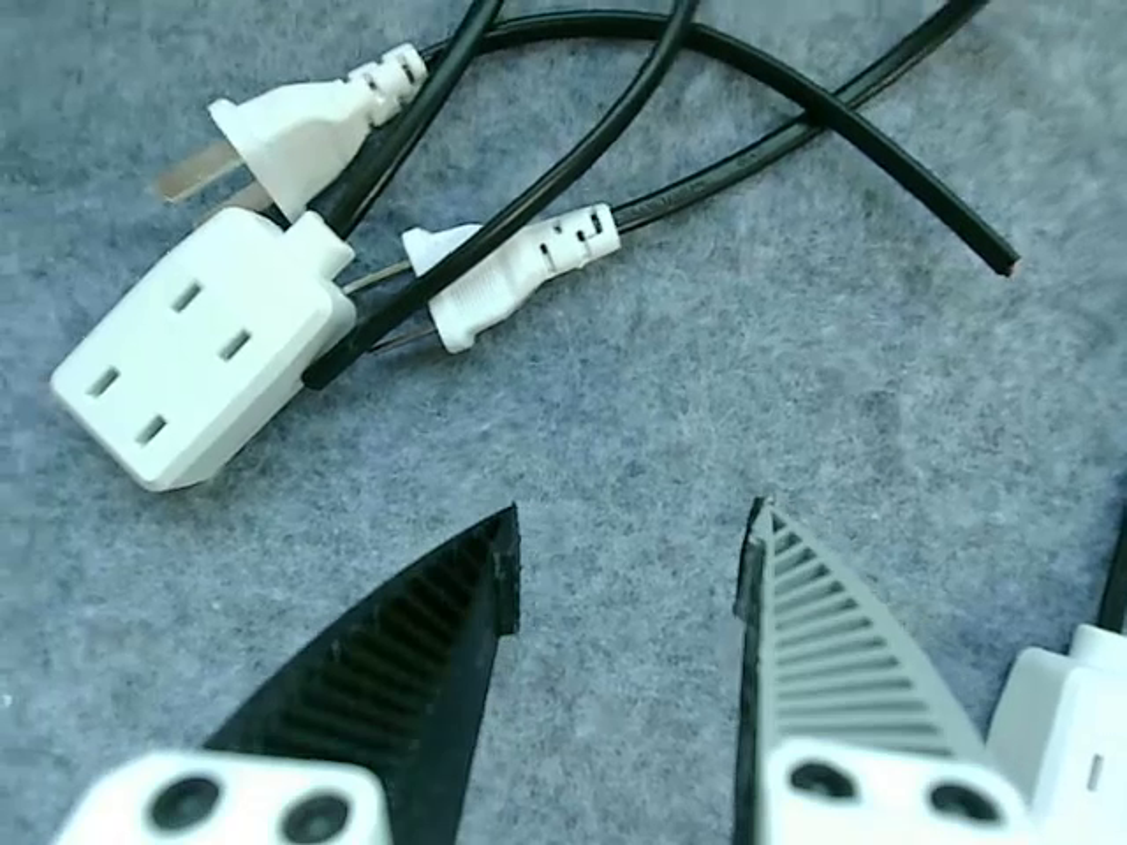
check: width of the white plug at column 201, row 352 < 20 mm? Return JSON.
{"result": false}

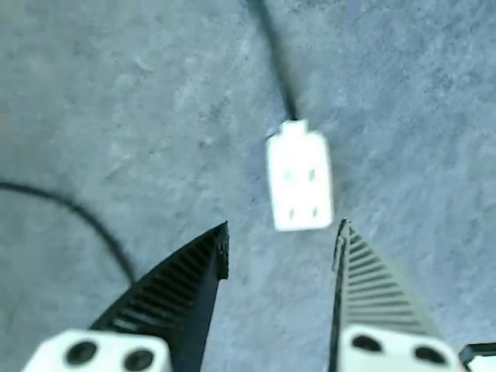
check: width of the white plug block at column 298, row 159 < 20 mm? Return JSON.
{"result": false}

